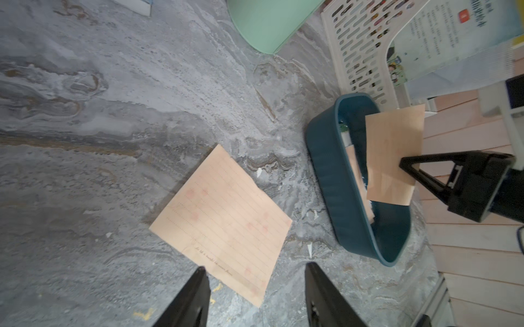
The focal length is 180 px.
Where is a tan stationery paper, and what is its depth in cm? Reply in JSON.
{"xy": [221, 221], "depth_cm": 19.5}
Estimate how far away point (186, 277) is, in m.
0.169
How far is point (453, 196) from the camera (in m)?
0.222
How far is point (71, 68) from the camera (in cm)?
14.9
